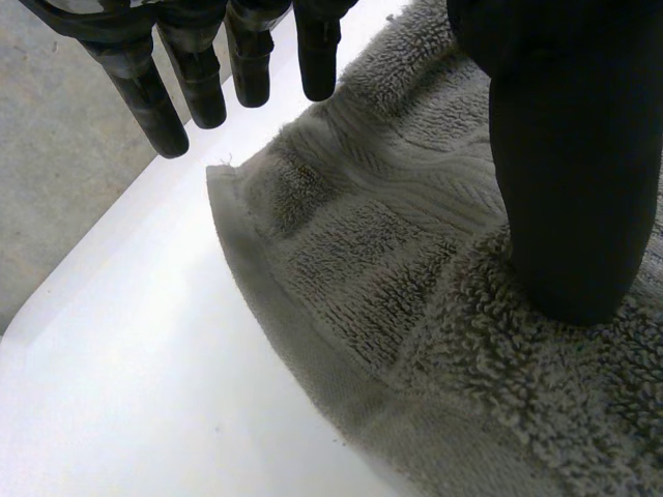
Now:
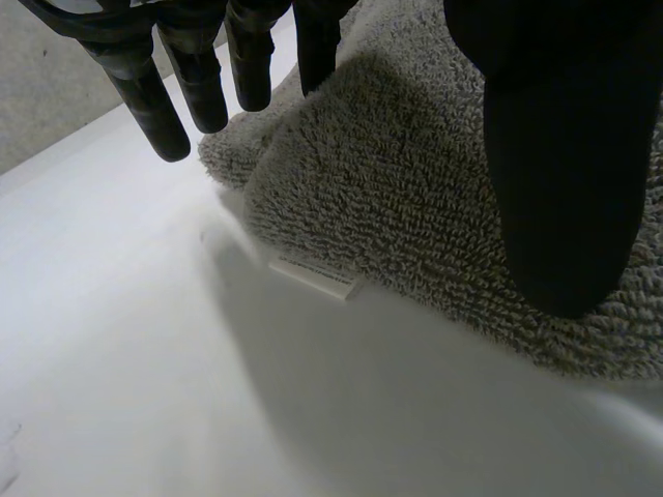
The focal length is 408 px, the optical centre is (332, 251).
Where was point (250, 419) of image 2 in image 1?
out of view
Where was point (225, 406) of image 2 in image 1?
out of view
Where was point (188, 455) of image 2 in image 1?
out of view
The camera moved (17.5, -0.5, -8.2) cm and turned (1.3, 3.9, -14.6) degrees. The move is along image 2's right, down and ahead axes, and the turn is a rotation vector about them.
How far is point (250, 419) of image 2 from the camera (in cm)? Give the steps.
Match in image 1: out of view, so can't triangulate
Depth by eye ≈ 14.4 cm
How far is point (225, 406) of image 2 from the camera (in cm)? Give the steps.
Match in image 1: out of view, so can't triangulate
Depth by eye ≈ 15.1 cm
